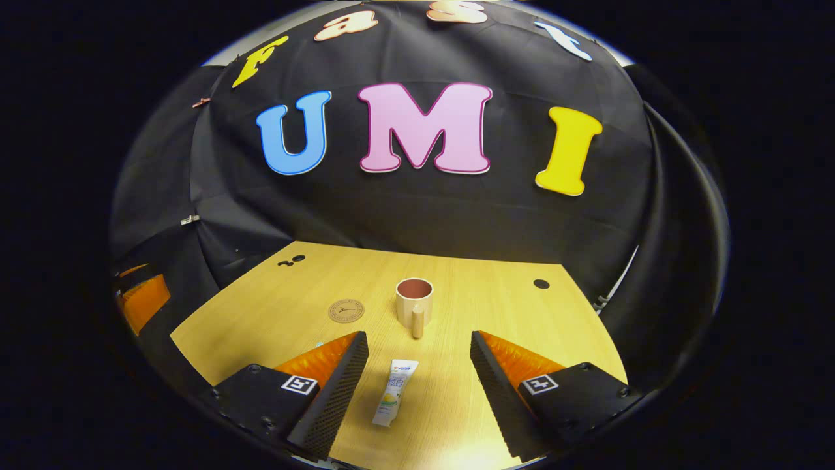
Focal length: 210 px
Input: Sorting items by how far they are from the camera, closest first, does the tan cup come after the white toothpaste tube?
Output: yes
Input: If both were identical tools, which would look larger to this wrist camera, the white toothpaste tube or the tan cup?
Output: the white toothpaste tube
